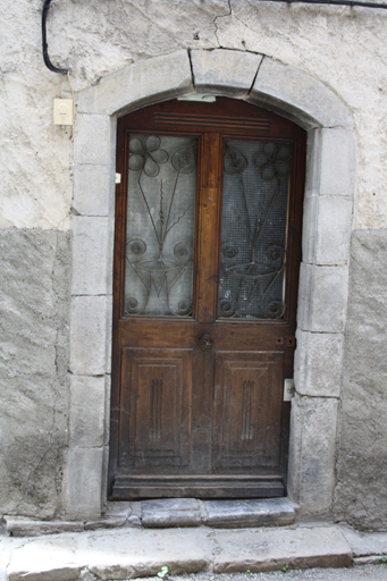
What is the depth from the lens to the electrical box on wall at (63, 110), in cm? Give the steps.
Edges: (63, 98), (63, 125)
Physical size across the line of sight ≈ 15.5 cm
Size in pixels = 125 - 98 = 27 px
Focal length ≈ 520 px
Distance = focal length · physical size / size in pixels = 520 · 15.5 / 27 = 298.5 cm
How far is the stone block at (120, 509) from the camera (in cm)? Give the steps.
Edges: (106, 509), (131, 509)
Physical size across the line of sight ≈ 16.2 cm
Size in pixels = 131 - 106 = 25 px
Distance = focal length · physical size / size in pixels = 520 · 16.2 / 25 = 337.0 cm
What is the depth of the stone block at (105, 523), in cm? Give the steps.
Edges: (84, 524), (126, 519)
Physical size across the line of sight ≈ 26.7 cm
Size in pixels = √((126 - 84)² + (524 - 519)²) = 42 px
Distance = focal length · physical size / size in pixels = 520 · 26.7 / 42 = 330.6 cm
